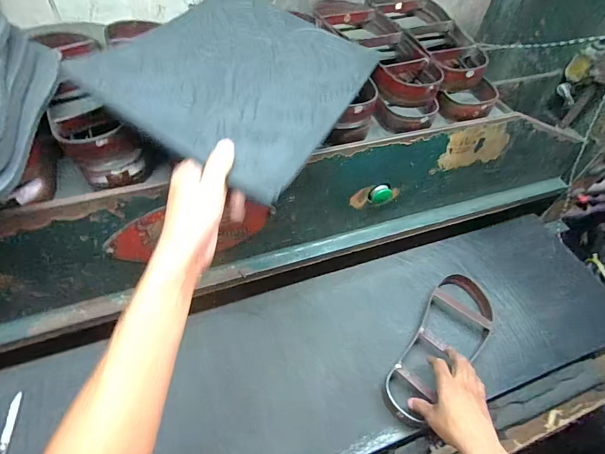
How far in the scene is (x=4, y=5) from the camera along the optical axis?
3.962ft

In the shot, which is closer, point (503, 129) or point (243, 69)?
point (243, 69)

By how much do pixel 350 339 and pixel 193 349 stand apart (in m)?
0.28

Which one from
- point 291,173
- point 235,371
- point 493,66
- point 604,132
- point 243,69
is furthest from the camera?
point 493,66

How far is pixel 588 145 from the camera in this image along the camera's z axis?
73.3 cm

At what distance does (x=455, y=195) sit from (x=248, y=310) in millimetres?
466

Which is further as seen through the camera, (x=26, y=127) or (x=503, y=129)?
(x=503, y=129)

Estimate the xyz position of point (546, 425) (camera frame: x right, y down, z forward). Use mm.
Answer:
(437, 355, 641)

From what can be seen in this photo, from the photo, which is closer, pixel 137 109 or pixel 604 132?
pixel 137 109

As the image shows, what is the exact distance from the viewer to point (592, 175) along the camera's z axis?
810mm

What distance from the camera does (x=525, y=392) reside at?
2.092ft

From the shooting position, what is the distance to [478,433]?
0.46 m

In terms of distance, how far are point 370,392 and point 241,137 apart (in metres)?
0.47

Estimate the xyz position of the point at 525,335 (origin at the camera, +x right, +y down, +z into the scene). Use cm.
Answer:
(42.2, 20.5, 67.8)

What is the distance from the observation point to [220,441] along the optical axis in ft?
1.78

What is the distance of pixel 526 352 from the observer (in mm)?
664

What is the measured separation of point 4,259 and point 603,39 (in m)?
1.01

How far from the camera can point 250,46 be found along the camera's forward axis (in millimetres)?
502

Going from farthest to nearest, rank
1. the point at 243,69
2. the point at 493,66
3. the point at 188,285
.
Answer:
the point at 493,66 > the point at 243,69 > the point at 188,285

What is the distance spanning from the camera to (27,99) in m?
0.40

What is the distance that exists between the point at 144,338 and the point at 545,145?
2.520 feet

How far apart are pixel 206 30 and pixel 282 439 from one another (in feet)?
2.00

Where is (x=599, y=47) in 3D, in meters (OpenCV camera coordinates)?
(0.544, -0.330, 0.656)
